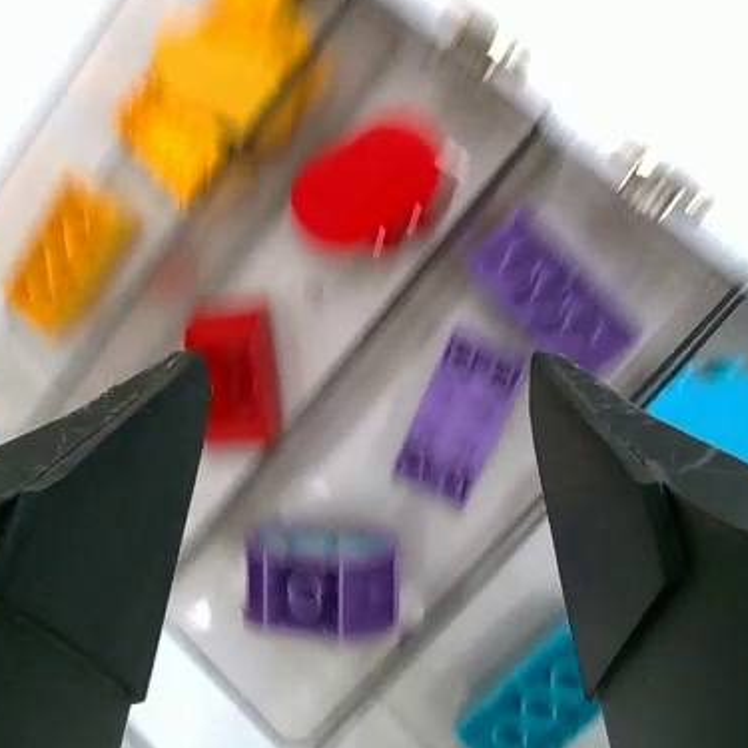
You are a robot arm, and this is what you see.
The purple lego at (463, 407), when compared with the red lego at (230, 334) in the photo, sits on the right.
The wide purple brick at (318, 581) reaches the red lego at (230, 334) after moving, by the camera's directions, 3.9 centimetres left, 9.0 centimetres up and 3.1 centimetres forward.
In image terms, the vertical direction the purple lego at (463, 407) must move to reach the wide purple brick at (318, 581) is down.
